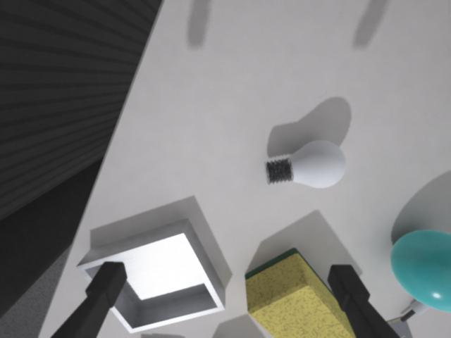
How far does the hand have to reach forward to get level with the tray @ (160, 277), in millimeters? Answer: Around 81 mm to go.
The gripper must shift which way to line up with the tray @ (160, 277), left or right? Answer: For the tray @ (160, 277), it's left.
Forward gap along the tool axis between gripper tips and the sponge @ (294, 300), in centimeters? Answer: 4.6 cm.
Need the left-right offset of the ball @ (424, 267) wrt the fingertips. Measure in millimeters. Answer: About 137 mm right.
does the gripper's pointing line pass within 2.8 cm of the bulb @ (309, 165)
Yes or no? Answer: no
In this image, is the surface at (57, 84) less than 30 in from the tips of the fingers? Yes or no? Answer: yes
